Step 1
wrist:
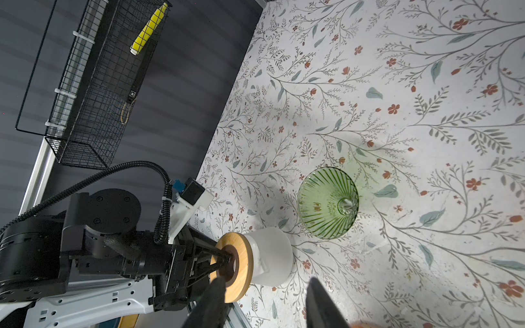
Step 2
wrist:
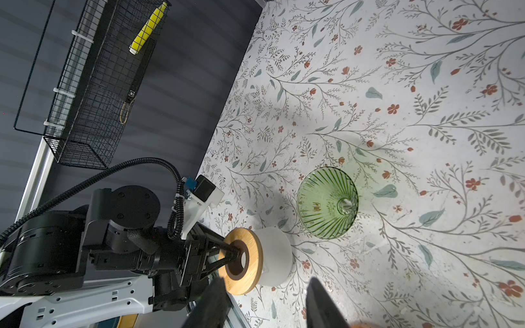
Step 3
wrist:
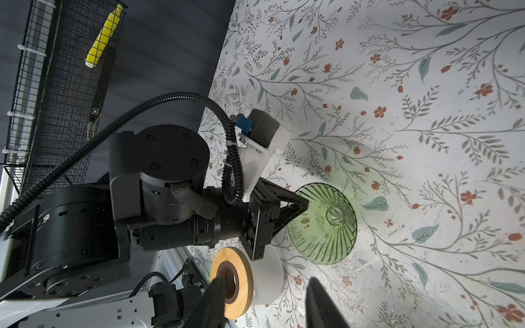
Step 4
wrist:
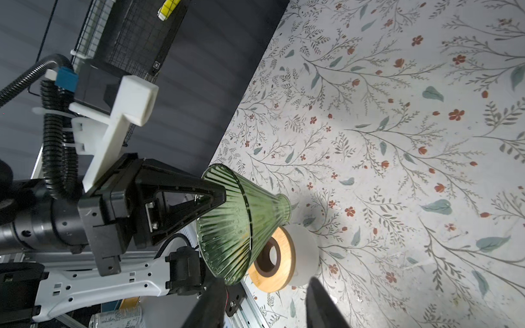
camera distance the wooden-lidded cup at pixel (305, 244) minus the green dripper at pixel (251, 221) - 18.7 cm
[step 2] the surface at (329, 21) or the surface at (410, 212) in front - the surface at (410, 212)
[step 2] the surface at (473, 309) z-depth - 23.7 cm
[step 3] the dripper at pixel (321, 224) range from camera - 29.7 cm
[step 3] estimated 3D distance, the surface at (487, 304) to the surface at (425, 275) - 5.3 cm
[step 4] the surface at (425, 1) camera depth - 36.8 cm
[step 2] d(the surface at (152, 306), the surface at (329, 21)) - 67.9 cm
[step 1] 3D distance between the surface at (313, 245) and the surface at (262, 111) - 34.0 cm
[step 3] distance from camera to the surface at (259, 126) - 23.1 cm
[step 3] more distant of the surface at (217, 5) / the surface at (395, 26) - the surface at (217, 5)
